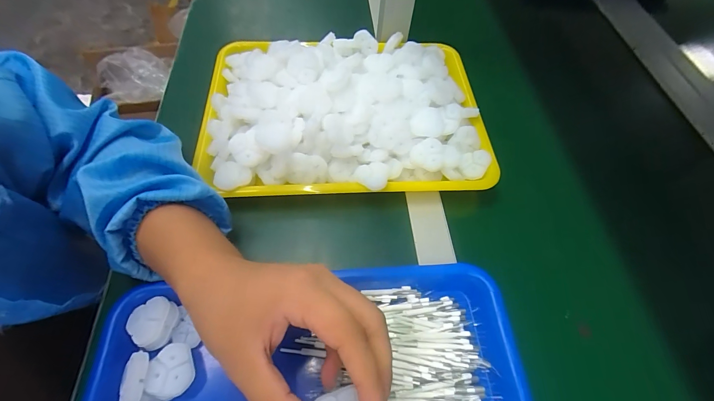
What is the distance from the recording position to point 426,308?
29.3cm

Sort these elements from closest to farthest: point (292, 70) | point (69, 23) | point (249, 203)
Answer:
point (249, 203)
point (292, 70)
point (69, 23)

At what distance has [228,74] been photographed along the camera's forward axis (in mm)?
404

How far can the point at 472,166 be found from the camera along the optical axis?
1.202 ft

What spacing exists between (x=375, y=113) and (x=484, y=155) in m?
0.131

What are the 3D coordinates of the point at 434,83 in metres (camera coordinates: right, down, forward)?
(0.095, -0.144, 0.398)

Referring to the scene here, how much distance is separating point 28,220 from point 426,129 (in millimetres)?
351

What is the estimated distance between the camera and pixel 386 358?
196 mm

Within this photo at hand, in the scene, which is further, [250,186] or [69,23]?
[69,23]

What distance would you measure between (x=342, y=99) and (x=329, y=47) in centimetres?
8.2

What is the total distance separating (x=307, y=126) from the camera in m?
0.347

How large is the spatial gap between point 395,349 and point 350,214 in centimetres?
14.3

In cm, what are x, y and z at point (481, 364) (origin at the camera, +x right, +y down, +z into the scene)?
(10.4, 13.7, 27.2)

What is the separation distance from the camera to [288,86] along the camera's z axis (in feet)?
1.196

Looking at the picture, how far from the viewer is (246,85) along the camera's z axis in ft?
1.226

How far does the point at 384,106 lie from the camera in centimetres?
35.8

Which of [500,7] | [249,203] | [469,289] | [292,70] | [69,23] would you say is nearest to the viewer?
[469,289]

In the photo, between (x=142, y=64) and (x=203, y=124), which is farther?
(x=142, y=64)

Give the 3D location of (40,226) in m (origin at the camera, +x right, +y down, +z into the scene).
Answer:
(-0.248, 0.020, 0.254)

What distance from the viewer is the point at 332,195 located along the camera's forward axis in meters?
0.340

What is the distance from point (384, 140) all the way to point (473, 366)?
23.0cm

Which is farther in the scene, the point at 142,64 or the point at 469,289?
the point at 142,64

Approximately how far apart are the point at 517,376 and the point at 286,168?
0.285 m
